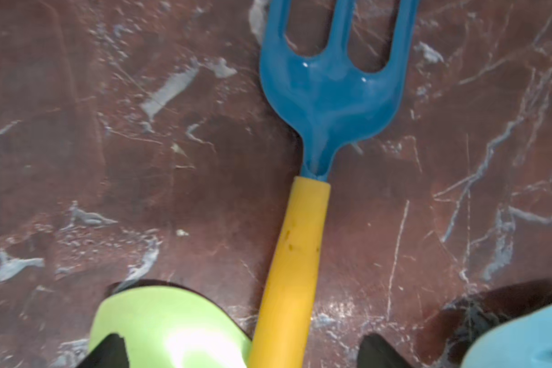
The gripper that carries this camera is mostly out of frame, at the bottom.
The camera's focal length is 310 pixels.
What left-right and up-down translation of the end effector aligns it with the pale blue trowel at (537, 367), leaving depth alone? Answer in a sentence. Shift 6.4 inches right and 2.9 inches down.
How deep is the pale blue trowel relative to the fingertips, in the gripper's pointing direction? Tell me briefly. 1.8 inches from the fingertips.
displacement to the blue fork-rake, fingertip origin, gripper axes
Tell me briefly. Roughly 1.8 inches right, 2.0 inches up and 3.3 inches forward.
